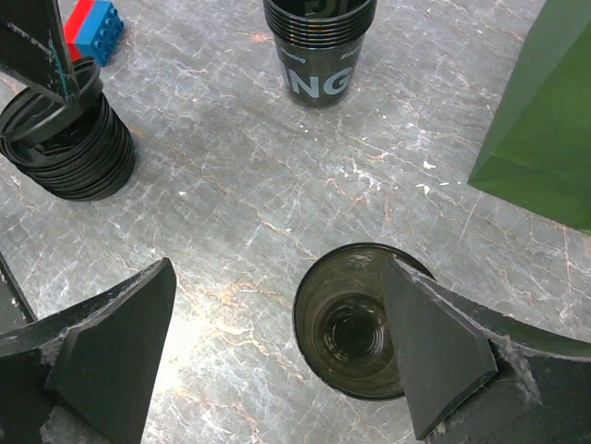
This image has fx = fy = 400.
Q: So is the green paper bag seen at column 584, row 120 closer to the fingertips, or the open black cup seen at column 351, row 324?
(A) the open black cup (B) the green paper bag
A: A
